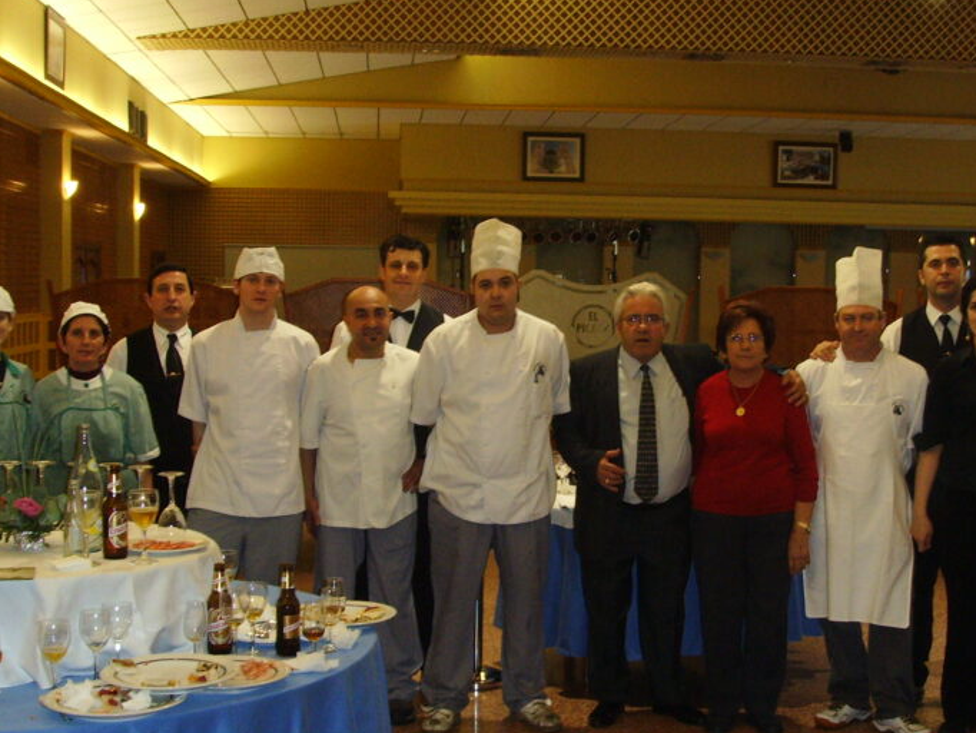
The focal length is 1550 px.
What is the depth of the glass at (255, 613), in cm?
364.6
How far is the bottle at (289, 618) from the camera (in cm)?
382.1
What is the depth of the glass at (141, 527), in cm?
377.2
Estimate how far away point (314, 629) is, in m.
3.81
